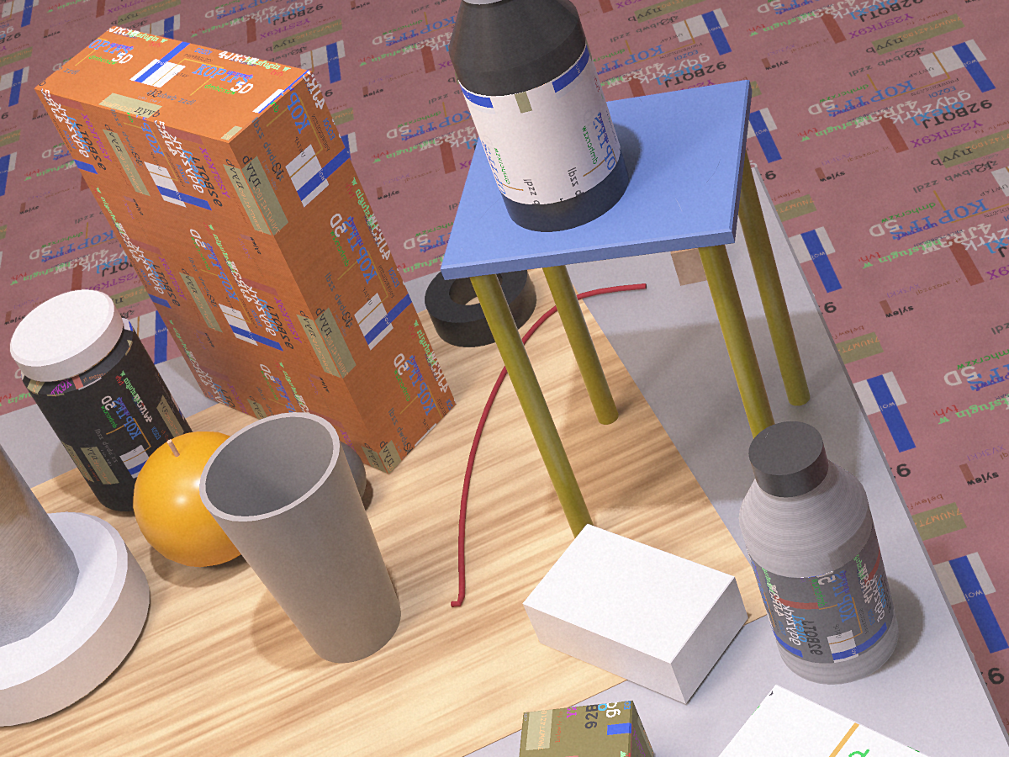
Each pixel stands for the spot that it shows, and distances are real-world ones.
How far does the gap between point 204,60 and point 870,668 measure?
0.430 m

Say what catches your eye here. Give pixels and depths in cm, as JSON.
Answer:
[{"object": "box", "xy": [251, 235], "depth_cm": 87.9}]

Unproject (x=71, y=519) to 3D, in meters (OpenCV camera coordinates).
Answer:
(-0.230, 0.075, 0.965)

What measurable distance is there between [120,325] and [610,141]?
32.7 cm

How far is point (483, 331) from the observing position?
3.342 ft

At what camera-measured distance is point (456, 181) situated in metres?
2.401

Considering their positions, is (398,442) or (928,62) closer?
(398,442)

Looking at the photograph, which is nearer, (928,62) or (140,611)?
(140,611)

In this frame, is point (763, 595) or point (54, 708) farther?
point (54, 708)

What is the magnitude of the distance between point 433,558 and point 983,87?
1505 millimetres

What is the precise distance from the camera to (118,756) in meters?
0.878

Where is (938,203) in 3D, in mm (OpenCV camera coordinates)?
(497, -201, 2076)

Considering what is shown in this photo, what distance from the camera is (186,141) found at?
0.855 meters

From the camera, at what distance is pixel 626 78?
246.1 centimetres

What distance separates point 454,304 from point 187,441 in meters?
0.180

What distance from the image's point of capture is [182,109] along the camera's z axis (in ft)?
2.829

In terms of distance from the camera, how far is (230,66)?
2.888ft

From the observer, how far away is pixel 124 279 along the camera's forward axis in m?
2.466
